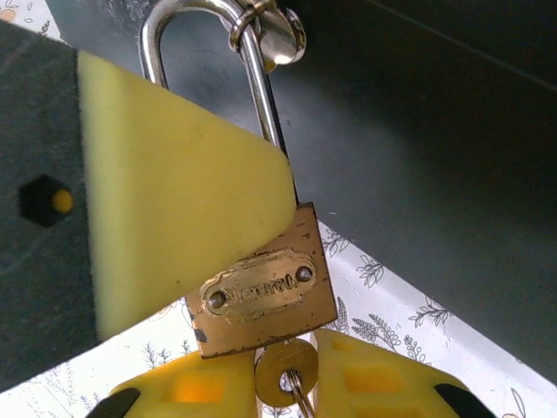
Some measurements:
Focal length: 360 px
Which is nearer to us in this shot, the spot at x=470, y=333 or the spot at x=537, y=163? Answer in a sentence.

The spot at x=537, y=163 is closer.

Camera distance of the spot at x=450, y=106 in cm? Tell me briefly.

Estimated at 7.9 cm.

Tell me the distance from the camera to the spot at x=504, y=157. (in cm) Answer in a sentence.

The camera is 8.0 cm from the spot at x=504, y=157.

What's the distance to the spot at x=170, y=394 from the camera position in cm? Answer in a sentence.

The depth is 6.4 cm.

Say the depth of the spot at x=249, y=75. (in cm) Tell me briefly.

Around 7.6 cm.

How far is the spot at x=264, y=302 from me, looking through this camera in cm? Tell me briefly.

Maybe 6.9 cm.

